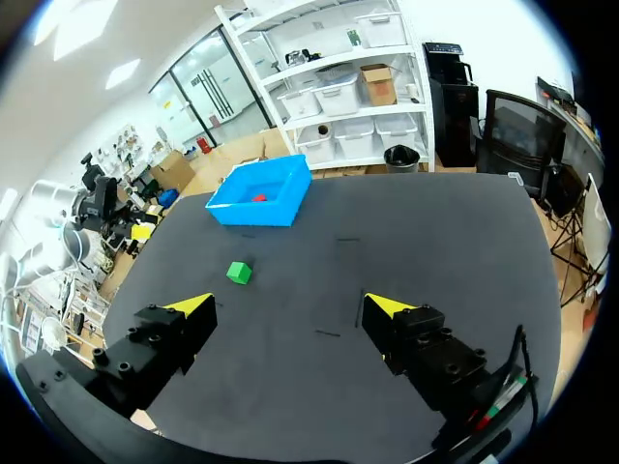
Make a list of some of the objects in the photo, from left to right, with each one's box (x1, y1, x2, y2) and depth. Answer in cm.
1. brown cardboard box: [150, 150, 195, 192]; 289.8 cm
2. red fire extinguisher: [196, 137, 212, 154]; 364.6 cm
3. blue plastic bin: [206, 155, 311, 226]; 52.8 cm
4. green cube: [226, 262, 252, 285]; 34.7 cm
5. white storage shelf: [283, 102, 427, 130]; 112.3 cm
6. clear plastic storage box: [296, 125, 335, 164]; 152.9 cm
7. clear plastic storage box: [311, 72, 361, 116]; 107.9 cm
8. clear plastic storage box: [334, 117, 382, 160]; 134.4 cm
9. brown cardboard box: [361, 64, 397, 105]; 100.7 cm
10. clear plastic storage box: [375, 113, 421, 150]; 122.3 cm
11. black trash can: [384, 145, 420, 173]; 125.4 cm

